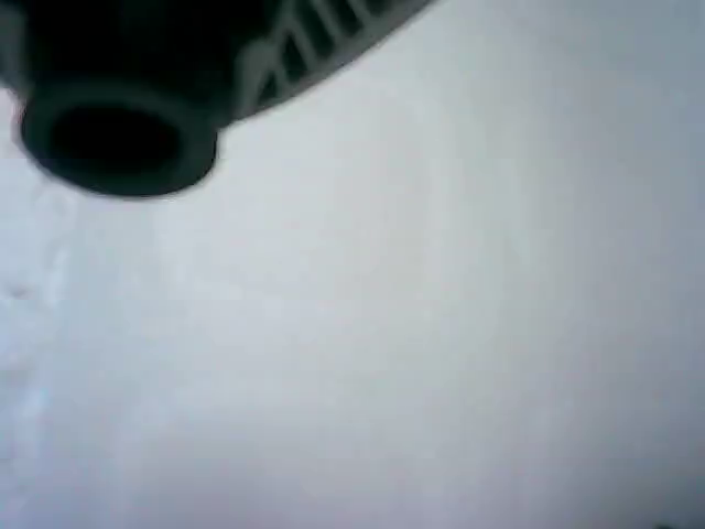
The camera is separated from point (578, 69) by 18.2 centimeters.
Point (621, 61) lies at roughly 18.1 centimeters from the camera.
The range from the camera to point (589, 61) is 18.1 centimeters.
